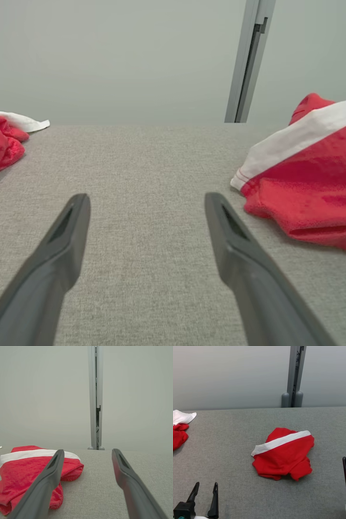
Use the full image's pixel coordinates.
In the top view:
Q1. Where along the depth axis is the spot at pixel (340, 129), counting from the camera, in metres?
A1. around 0.225 m

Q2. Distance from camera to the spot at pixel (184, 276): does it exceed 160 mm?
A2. yes

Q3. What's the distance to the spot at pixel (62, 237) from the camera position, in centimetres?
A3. around 8.1 cm

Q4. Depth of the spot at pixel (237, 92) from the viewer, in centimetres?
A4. around 72.4 cm

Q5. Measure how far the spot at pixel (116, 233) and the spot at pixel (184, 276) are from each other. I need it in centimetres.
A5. around 6.5 cm

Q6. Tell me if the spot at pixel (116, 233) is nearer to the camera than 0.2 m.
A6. no

